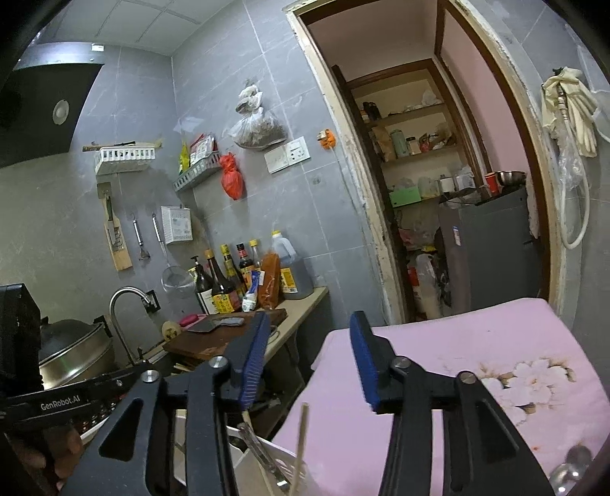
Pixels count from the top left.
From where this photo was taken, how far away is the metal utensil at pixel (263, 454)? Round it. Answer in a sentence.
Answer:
The distance between the lens and the metal utensil at pixel (263, 454) is 14 cm.
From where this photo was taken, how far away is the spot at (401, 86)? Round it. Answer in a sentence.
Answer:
The distance between the lens and the spot at (401, 86) is 157 cm.
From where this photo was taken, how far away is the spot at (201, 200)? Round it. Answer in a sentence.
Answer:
The distance between the lens and the spot at (201, 200) is 101 cm.
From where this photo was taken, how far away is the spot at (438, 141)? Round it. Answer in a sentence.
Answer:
The distance between the lens and the spot at (438, 141) is 157 cm.
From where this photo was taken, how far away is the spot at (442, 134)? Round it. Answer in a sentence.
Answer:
The distance between the lens and the spot at (442, 134) is 155 cm.
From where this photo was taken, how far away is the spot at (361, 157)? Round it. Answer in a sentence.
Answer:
The distance between the lens and the spot at (361, 157) is 72 cm.
